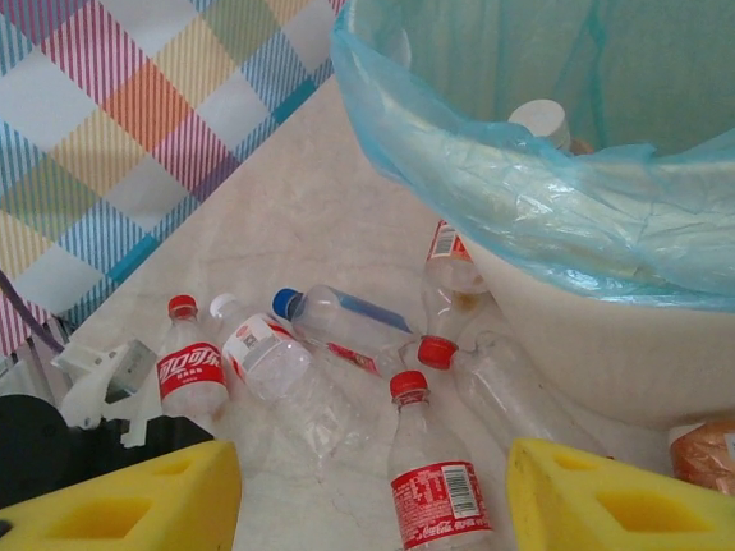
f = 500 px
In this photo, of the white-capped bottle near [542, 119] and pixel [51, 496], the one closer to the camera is pixel [51, 496].
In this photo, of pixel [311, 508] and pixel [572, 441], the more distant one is pixel [311, 508].
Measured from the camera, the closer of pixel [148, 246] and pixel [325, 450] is pixel [325, 450].
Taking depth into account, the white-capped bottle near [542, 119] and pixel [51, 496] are 0.260 meters apart.
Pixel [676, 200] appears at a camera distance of 0.122 meters.
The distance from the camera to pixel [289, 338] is 0.462 meters.
